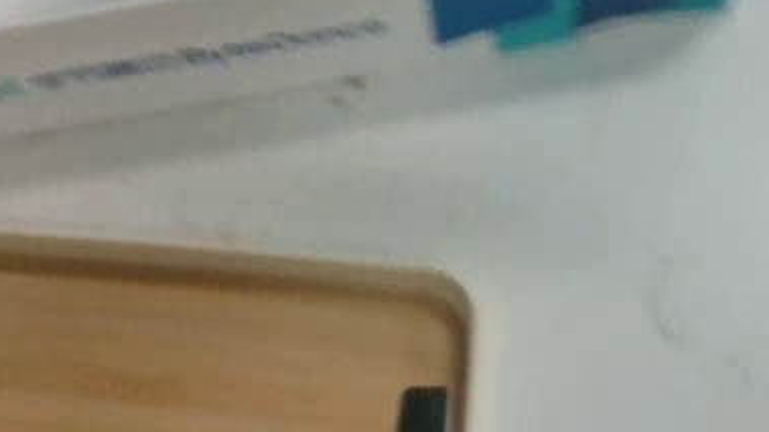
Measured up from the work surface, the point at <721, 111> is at 0.0 inches.
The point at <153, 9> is 2.9 inches above the work surface.
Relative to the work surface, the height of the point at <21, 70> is 1.9 inches.
